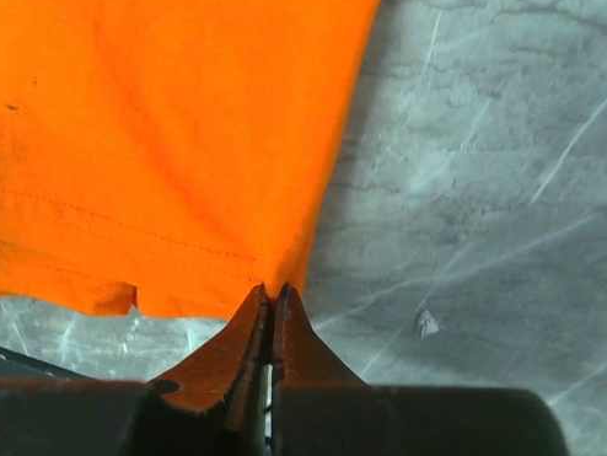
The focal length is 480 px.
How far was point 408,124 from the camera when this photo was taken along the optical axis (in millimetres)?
127

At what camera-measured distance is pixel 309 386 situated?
3.4 cm

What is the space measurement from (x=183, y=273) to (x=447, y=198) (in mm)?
84

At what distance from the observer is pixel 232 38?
4.90 inches

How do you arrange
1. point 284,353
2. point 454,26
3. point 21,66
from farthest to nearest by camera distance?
1. point 21,66
2. point 454,26
3. point 284,353

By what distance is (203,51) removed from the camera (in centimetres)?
12.8

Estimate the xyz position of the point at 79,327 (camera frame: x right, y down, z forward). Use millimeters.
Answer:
(-93, 41, 196)

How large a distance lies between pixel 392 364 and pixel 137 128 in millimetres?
110

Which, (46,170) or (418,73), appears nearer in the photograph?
(418,73)

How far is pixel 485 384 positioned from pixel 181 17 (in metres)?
0.14

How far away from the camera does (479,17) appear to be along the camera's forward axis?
0.11 meters

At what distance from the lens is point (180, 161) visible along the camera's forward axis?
14.1cm

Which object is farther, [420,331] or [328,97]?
[420,331]

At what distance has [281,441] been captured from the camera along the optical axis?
0.03m

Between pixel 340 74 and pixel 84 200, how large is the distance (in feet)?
0.30

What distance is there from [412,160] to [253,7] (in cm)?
5.6

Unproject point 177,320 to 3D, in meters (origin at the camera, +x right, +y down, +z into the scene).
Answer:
(-0.047, 0.034, 0.179)

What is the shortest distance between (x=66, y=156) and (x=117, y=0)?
0.163 ft

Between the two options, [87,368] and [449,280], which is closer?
[449,280]

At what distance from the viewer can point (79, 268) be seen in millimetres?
167

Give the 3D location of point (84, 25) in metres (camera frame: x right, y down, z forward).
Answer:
(-0.060, -0.056, 0.132)

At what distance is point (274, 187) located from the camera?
134mm

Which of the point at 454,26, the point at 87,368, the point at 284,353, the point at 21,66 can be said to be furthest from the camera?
the point at 87,368
